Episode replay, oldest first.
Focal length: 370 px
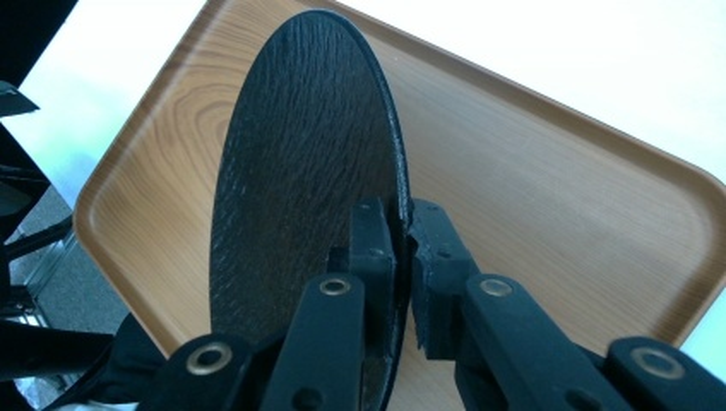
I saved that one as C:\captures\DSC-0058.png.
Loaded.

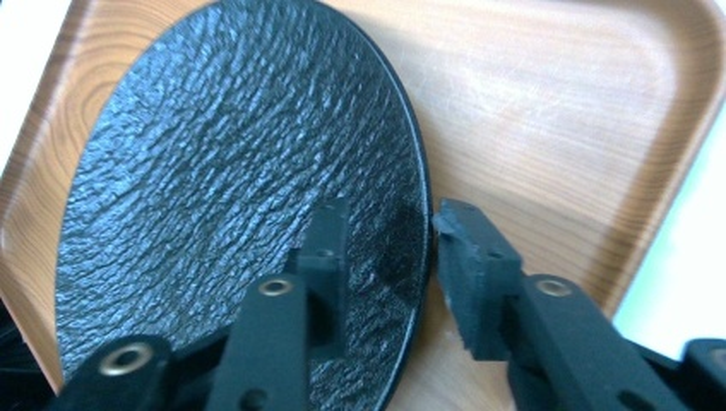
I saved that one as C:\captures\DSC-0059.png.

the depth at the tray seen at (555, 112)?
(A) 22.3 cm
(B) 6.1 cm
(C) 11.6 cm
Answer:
(C) 11.6 cm
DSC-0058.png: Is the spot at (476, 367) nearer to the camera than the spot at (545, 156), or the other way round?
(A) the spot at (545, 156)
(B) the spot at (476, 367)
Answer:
(B) the spot at (476, 367)
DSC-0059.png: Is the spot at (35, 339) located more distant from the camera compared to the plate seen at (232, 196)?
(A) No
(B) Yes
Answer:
(B) Yes
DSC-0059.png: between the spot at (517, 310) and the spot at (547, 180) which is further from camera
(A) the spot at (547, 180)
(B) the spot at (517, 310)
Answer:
(A) the spot at (547, 180)
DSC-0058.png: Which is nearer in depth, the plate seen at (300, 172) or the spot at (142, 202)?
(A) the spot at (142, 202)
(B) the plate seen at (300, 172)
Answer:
(B) the plate seen at (300, 172)
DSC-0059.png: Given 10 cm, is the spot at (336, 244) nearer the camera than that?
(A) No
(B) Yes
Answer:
(B) Yes
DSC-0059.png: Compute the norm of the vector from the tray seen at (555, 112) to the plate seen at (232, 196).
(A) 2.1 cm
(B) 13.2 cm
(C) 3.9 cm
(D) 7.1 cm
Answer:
(B) 13.2 cm
